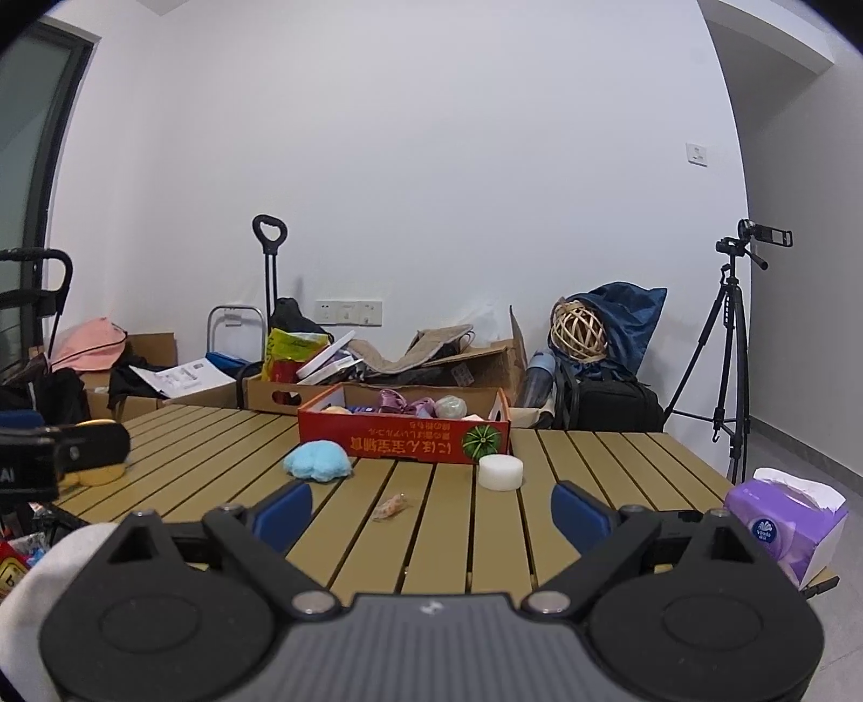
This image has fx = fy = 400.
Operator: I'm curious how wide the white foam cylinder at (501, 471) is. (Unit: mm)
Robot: Approximately 57 mm.
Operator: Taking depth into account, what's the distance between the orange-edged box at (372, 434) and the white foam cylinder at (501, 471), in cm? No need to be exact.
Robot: Approximately 20 cm.
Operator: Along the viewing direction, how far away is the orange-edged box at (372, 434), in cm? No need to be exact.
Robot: Approximately 58 cm.
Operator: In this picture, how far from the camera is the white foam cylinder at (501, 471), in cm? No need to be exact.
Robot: Approximately 49 cm.
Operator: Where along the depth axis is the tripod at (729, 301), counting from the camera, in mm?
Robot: Approximately 889 mm.
